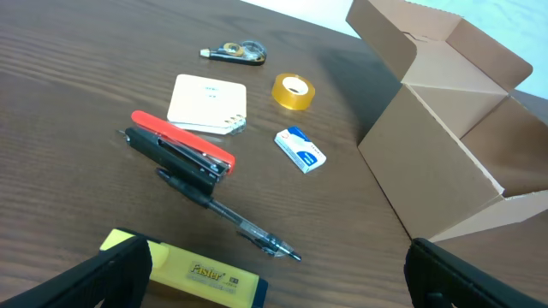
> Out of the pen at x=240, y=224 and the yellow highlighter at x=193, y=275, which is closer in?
The yellow highlighter.
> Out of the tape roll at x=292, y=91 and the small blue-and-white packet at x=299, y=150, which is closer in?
The small blue-and-white packet.
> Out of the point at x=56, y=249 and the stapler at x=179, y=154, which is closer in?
The point at x=56, y=249.
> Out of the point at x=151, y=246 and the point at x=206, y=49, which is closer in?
The point at x=151, y=246.
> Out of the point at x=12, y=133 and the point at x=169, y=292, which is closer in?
The point at x=169, y=292.
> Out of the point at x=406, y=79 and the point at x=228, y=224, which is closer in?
The point at x=228, y=224.
